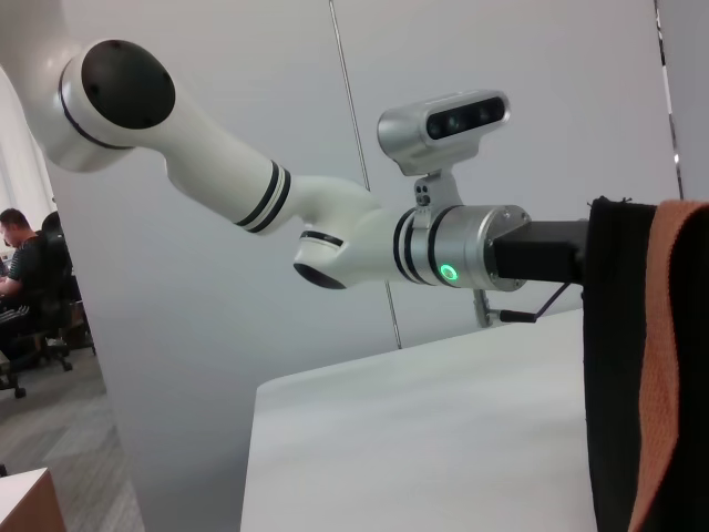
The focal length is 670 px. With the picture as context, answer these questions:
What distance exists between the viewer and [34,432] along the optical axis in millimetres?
3137

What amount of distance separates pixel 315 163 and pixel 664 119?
0.456m

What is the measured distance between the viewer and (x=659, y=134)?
0.882 metres

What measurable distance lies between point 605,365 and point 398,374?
470 millimetres

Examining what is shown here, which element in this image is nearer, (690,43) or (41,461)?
(690,43)

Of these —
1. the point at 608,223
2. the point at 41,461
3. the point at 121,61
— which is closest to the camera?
the point at 608,223

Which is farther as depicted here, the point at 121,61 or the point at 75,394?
the point at 75,394

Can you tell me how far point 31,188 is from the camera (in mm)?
4939

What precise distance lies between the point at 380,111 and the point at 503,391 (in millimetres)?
379

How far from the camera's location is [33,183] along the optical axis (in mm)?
4934

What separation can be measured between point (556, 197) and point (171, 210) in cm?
50.0

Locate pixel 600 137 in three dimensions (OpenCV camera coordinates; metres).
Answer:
(0.311, -0.169, 0.879)

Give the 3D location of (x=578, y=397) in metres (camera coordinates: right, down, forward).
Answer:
(0.204, 0.122, 0.635)

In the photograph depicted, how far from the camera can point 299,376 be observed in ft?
2.854

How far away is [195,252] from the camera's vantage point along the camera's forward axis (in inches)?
33.84

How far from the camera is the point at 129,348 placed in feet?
2.870

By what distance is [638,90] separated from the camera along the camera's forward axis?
2.852 ft

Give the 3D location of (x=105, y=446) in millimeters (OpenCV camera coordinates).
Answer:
(-1051, 732, 2776)

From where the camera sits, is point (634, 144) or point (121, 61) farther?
point (634, 144)

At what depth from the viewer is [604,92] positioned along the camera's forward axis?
2.845 ft

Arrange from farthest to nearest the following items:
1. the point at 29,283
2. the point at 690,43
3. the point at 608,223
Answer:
the point at 29,283 → the point at 690,43 → the point at 608,223

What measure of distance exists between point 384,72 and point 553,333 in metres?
0.388

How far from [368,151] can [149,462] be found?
1.656ft
